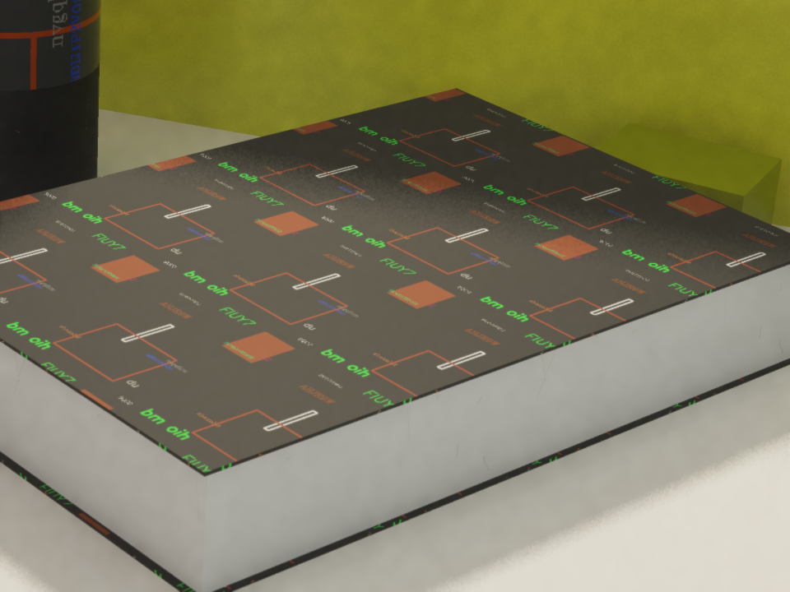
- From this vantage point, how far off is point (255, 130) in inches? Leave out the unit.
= 30.3
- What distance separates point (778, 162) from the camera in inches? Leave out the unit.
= 27.7
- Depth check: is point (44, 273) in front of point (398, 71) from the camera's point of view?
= Yes
